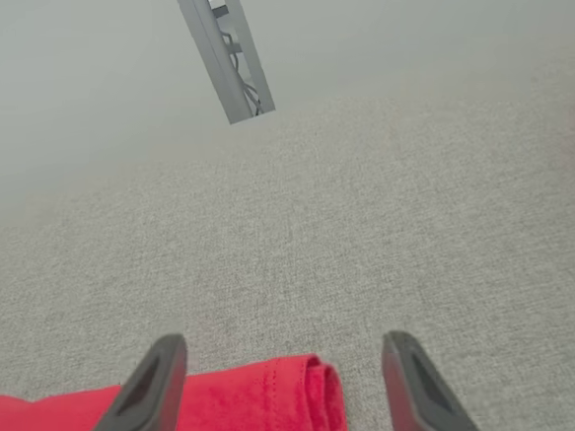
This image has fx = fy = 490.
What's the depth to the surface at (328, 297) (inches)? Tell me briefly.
7.7 in or so.
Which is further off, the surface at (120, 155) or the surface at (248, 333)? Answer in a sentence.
The surface at (120, 155) lies farther out.
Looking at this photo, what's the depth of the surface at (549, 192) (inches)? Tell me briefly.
Close to 8.3 in.
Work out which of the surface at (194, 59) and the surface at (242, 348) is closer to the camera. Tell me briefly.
The surface at (242, 348), by the look of it.
